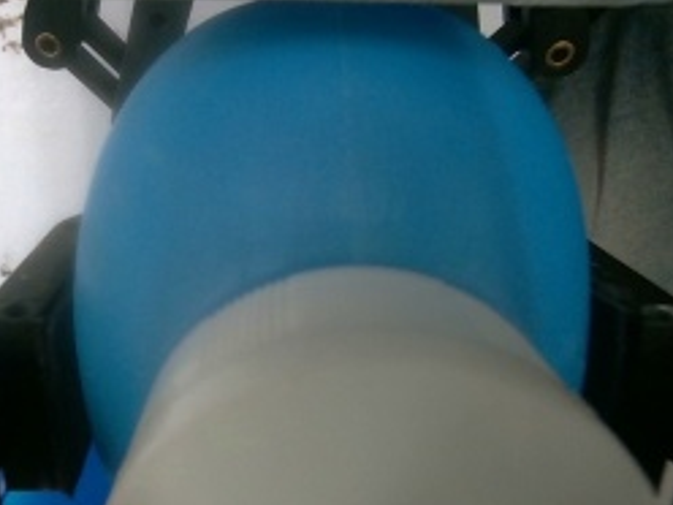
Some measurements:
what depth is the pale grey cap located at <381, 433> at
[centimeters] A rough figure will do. Around 5 centimetres
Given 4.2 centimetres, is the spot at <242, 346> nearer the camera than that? No
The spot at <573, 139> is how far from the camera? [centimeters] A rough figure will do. Around 43 centimetres
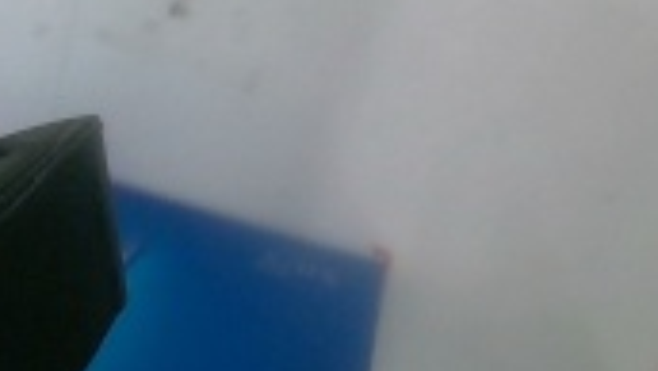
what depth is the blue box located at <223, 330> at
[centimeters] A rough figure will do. Around 29 centimetres
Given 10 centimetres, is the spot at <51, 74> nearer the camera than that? No
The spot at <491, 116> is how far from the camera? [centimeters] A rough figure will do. Around 34 centimetres
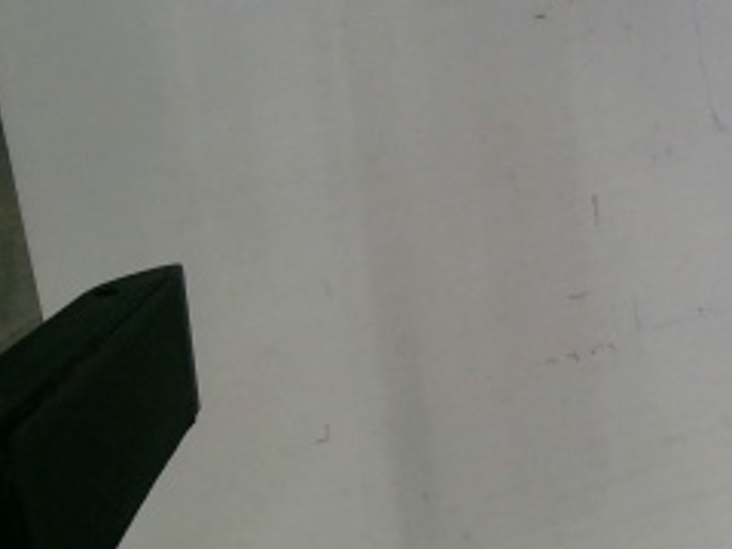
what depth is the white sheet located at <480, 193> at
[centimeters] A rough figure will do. Around 29 centimetres
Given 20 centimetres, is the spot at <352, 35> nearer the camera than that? No
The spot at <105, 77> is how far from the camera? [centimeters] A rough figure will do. Around 27 centimetres
